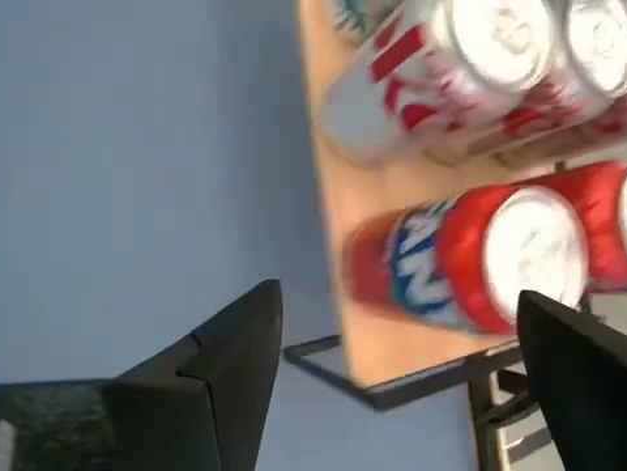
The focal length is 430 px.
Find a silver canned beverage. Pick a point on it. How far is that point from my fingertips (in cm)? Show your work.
Where the fingertips would meet: at (408, 310), depth: about 10.9 cm
Silver canned beverage: at (455, 56), depth: about 15.9 cm
Ahead = object depth - fingertip depth = 15.9 - 10.9 = 5.0 cm
Right of the fingertips: about 2.2 cm
Down from the fingertips: about -8.6 cm
Straight-line distance = sqrt(ahead^2 + right^2 + down^2) = sqrt(5.0^2 + 2.2^2 + (-8.6)^2) = 10.2 cm
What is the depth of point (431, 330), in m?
0.261
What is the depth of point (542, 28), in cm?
18.2
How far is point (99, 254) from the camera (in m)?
0.314
